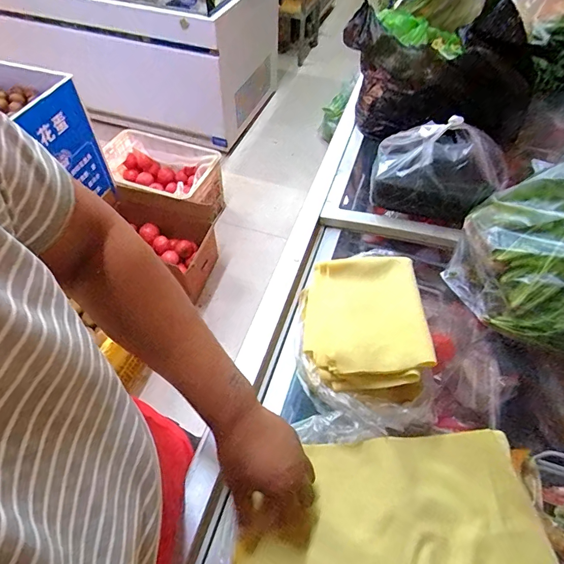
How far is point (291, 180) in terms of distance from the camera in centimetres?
231.9

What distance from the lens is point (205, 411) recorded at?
412 millimetres

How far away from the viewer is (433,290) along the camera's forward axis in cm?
76.5

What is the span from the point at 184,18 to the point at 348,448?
2045mm

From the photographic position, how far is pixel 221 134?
2.283 meters

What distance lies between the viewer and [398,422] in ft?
1.656

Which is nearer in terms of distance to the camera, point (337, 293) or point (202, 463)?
point (202, 463)

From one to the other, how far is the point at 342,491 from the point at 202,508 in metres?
0.168

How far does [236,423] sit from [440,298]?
1.689 feet

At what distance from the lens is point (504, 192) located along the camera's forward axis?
2.012 ft

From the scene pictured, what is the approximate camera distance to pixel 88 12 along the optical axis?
2.020 metres

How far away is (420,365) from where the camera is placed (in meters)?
0.472

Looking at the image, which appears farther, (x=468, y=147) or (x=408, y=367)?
(x=468, y=147)

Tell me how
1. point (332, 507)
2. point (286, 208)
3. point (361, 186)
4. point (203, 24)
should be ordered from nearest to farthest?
point (332, 507), point (361, 186), point (203, 24), point (286, 208)

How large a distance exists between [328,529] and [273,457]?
126 millimetres

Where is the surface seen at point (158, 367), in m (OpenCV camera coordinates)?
(-0.133, 0.092, 0.413)

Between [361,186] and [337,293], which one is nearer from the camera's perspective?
[337,293]

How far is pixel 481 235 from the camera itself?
2.004ft

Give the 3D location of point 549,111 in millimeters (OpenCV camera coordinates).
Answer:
(816, -521, 1176)

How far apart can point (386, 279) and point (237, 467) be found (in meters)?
0.330

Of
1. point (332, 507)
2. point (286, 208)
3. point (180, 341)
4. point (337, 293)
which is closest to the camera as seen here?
point (180, 341)

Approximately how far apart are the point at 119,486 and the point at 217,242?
159.2 cm

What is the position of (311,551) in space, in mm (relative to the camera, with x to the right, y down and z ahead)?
(33, 305, 436)
